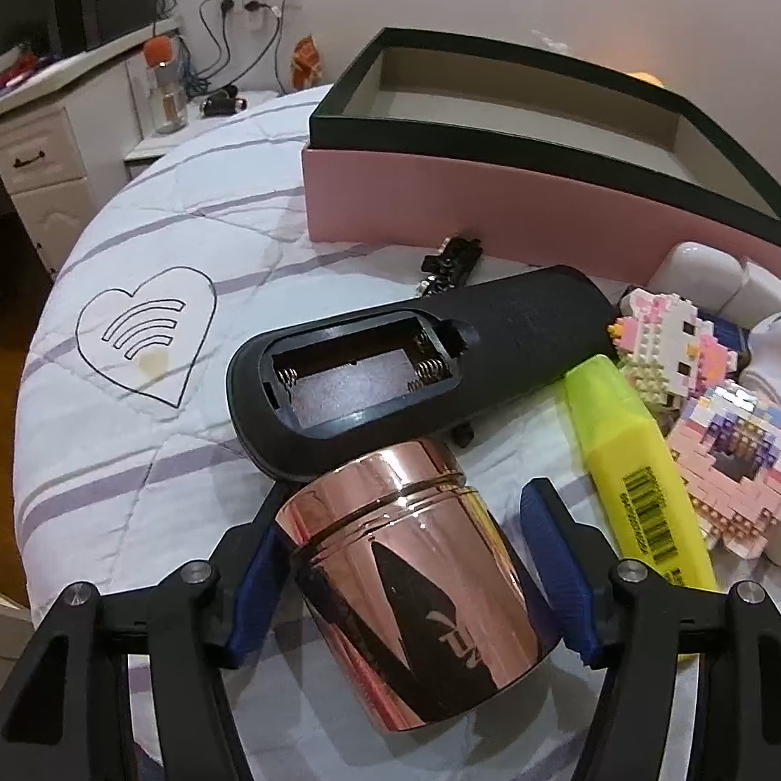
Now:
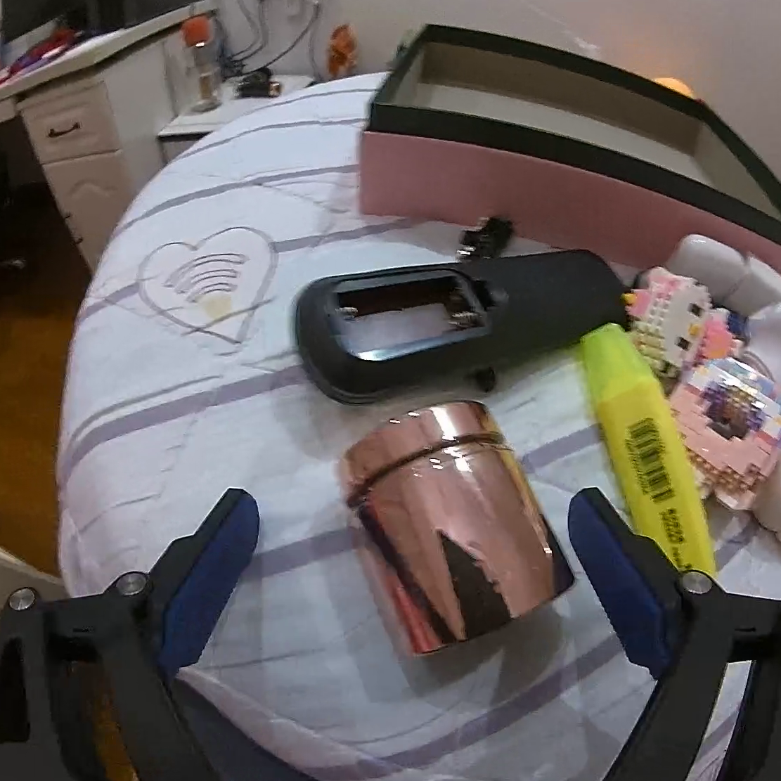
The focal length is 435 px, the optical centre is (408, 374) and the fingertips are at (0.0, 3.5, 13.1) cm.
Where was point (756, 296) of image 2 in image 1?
[756, 305]
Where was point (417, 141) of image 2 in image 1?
[369, 156]
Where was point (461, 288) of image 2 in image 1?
[424, 330]
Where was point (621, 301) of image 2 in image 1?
[608, 334]
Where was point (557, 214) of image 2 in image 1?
[530, 227]
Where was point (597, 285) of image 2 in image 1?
[580, 310]
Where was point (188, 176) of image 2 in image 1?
[129, 211]
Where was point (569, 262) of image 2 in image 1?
[547, 284]
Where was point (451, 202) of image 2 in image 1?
[411, 222]
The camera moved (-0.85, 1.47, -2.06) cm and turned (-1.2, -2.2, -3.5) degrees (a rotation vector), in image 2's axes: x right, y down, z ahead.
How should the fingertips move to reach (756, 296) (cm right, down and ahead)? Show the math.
In image 1: (756, 305)
Lens distortion: too large to triangulate
Depth by eye ~ 17.0 cm
Right of the camera ~ 18.2 cm
Down from the camera ~ -4.1 cm
From the fingertips = (right, down, depth) - fingertips = (18.2, -4.1, 17.0) - (0.0, 3.5, 13.1) = (18.2, -7.6, 3.9) cm
Between the fingers? no
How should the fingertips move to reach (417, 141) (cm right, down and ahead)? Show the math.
In image 1: (369, 156)
Lens distortion: too large to triangulate
Depth by eye ~ 17.2 cm
Right of the camera ~ 0.4 cm
Down from the camera ~ -10.3 cm
From the fingertips = (right, down, depth) - fingertips = (0.4, -10.3, 17.2) - (0.0, 3.5, 13.1) = (0.4, -13.8, 4.1) cm
Between the fingers? no
